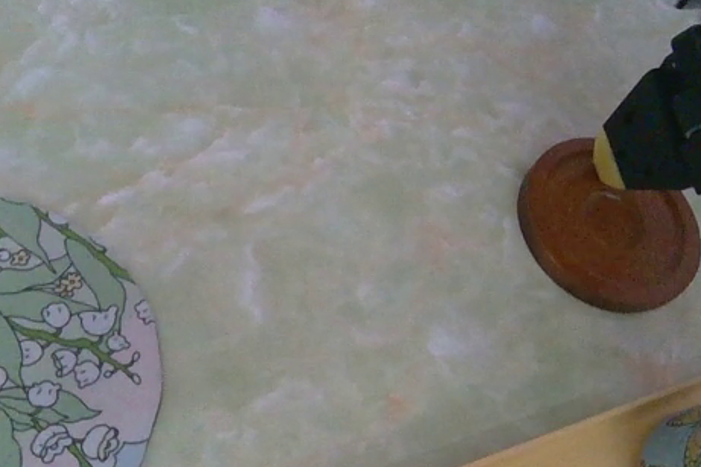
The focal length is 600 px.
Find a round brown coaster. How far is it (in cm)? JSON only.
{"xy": [627, 244], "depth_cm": 33.2}
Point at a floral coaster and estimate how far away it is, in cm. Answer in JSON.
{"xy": [5, 359], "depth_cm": 25.1}
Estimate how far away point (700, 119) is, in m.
0.251
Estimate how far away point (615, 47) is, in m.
0.411
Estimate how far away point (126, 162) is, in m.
0.300
